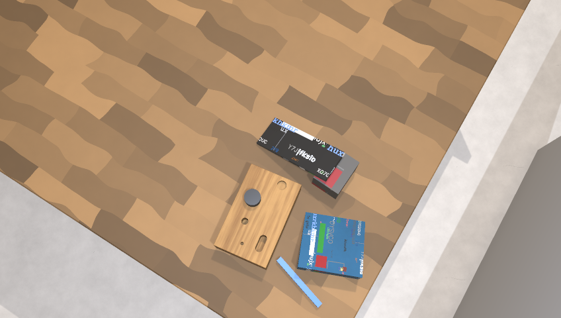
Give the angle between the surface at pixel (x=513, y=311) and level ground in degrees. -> 90
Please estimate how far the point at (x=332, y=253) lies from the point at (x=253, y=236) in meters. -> 0.122
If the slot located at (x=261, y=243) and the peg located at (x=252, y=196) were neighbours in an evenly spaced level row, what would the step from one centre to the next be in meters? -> 0.069
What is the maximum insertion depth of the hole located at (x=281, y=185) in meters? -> 0.006
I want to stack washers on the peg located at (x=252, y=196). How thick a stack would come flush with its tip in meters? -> 0.015
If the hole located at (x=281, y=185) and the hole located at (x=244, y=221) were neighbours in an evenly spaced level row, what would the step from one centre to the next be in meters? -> 0.078
